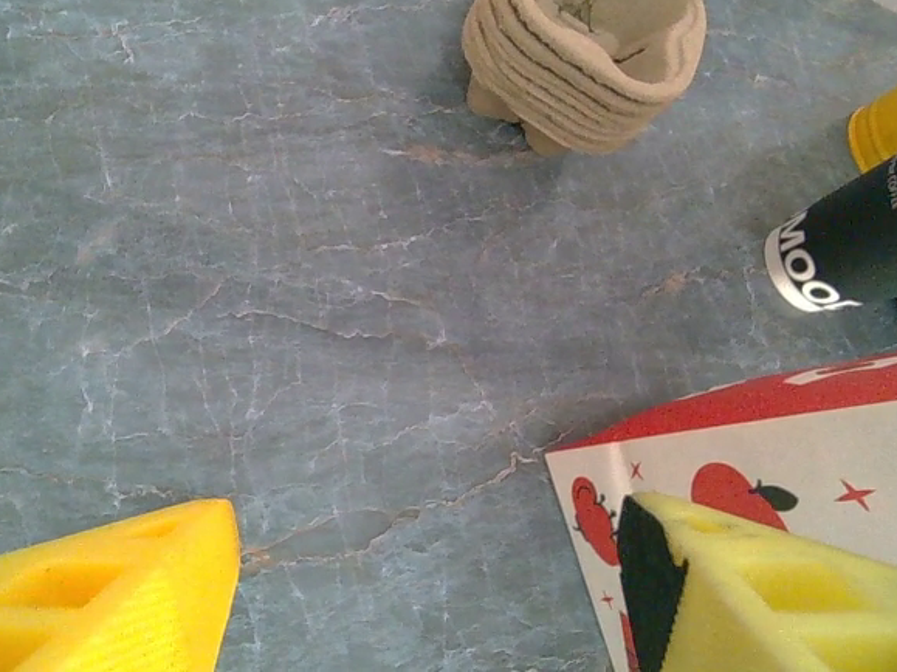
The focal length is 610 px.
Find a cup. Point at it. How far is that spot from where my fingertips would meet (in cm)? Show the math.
Where the fingertips would meet: pixel (424, 527), depth ≈ 9.4 cm
Cup: pixel (846, 253), depth ≈ 34.1 cm
Forward = object depth - fingertip depth = 34.1 - 9.4 = 24.7 cm
Right of the fingertips ≈ 24.1 cm
Down from the fingertips ≈ -6.2 cm
Total distance = √(forward² + right² + down²) = √(24.7² + 24.1² + (-6.2)²) = 35.1 cm
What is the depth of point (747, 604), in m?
0.060
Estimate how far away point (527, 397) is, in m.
0.303
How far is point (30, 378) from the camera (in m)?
0.231
